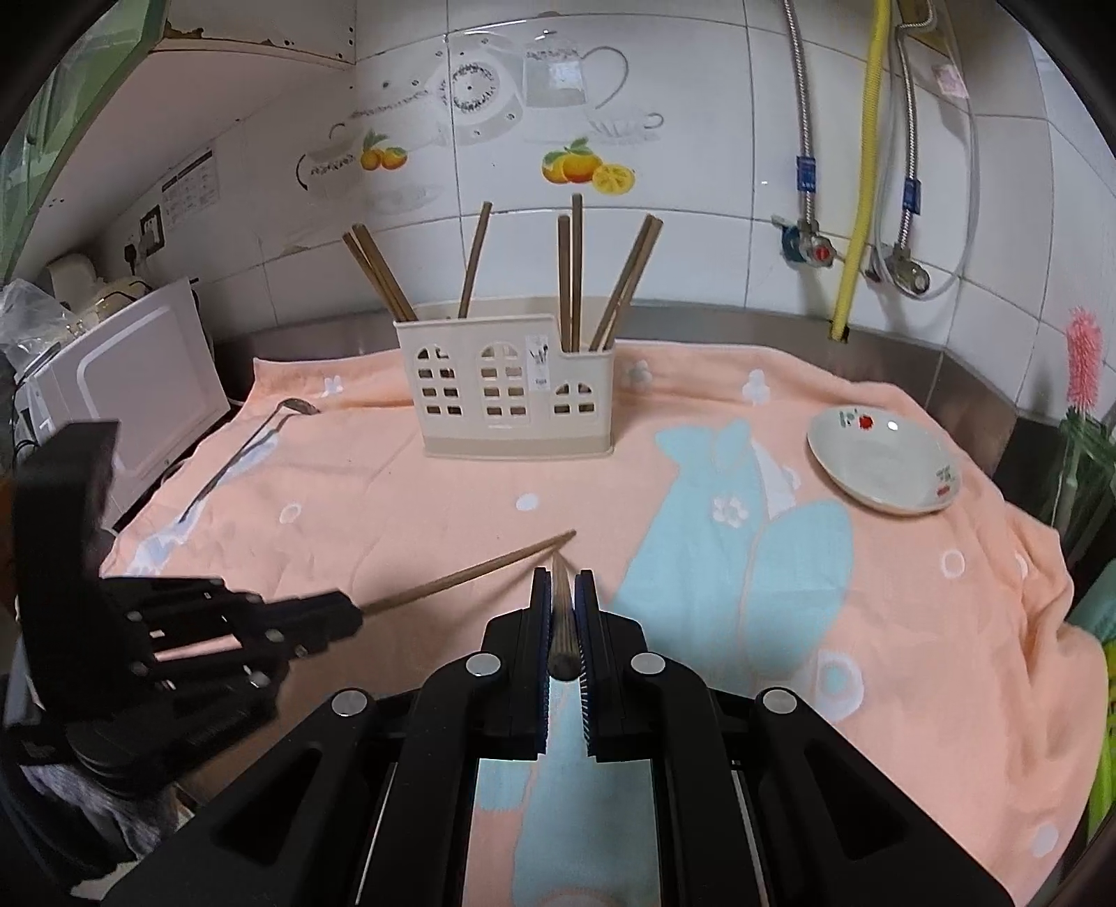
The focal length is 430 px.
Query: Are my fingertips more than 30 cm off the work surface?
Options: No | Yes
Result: No
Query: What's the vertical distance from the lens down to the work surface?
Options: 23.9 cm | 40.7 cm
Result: 23.9 cm
